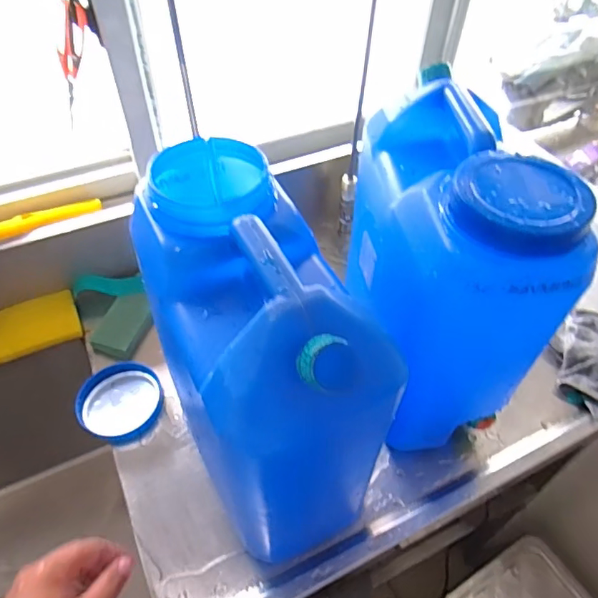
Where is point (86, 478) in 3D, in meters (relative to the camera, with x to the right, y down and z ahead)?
(-0.520, 0.438, 1.213)

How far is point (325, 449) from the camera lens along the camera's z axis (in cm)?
45.0

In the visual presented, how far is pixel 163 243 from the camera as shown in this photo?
457 millimetres

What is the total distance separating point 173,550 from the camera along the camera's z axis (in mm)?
628

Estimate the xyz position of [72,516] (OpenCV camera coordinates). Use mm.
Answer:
(-540, 520, 1184)

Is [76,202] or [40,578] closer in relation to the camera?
[40,578]

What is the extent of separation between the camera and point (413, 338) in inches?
21.21

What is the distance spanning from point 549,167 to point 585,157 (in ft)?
6.422

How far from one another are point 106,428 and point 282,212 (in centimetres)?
45.2

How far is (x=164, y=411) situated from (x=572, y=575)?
0.929m

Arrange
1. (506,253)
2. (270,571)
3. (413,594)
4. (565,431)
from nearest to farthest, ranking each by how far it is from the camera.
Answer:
(506,253)
(270,571)
(565,431)
(413,594)

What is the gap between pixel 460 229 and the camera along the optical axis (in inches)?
17.11

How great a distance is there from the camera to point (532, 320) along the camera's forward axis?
49.0cm

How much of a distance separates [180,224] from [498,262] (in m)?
0.281

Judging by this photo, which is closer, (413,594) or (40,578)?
(40,578)

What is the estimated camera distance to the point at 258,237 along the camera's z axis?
0.402 metres

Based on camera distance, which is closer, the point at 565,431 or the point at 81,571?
the point at 81,571

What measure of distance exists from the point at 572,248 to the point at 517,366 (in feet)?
0.588

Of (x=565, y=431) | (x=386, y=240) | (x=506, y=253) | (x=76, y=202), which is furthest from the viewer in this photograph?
(x=76, y=202)

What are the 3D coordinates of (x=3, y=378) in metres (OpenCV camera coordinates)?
(-0.649, 0.174, 1.090)

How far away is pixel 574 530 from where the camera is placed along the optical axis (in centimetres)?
103.3

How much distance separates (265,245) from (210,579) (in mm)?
451

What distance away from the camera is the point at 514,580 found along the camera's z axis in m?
1.015
